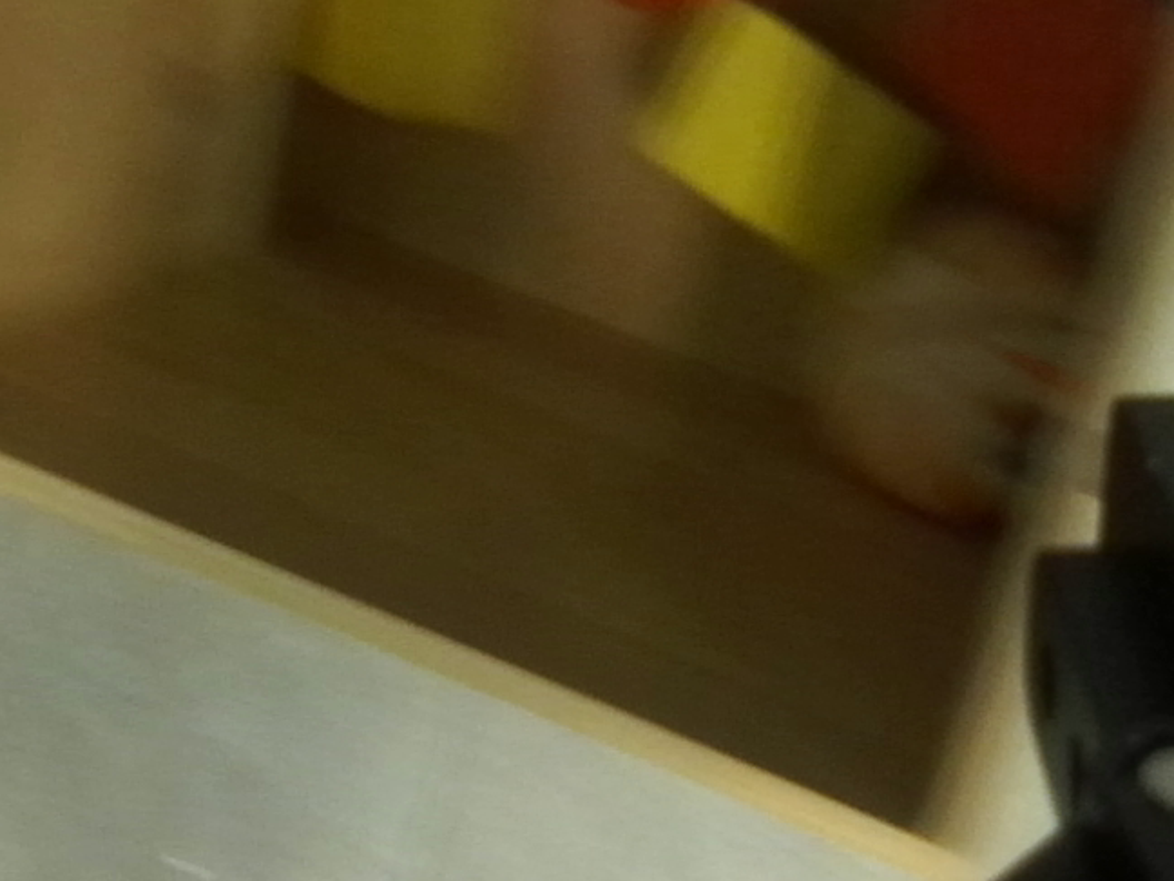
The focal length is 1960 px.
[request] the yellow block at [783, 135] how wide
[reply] ~35 millimeters.
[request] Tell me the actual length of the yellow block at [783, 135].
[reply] ~51 millimeters.
